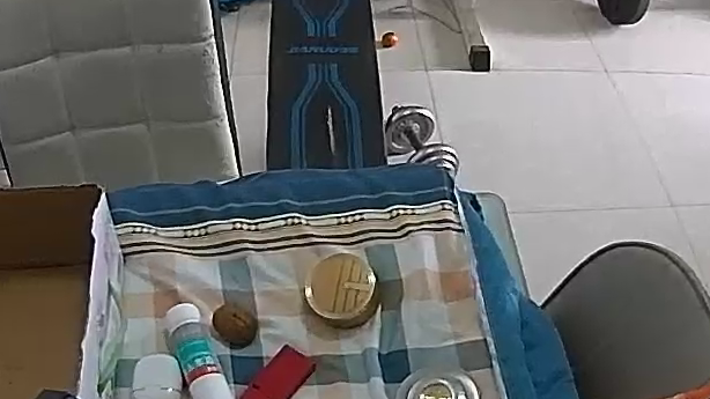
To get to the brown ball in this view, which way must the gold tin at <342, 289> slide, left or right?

left

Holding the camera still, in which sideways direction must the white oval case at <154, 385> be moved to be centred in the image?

right

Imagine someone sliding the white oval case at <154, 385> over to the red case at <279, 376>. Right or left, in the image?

right

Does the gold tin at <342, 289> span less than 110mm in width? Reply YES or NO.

YES

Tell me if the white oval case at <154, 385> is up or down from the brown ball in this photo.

down

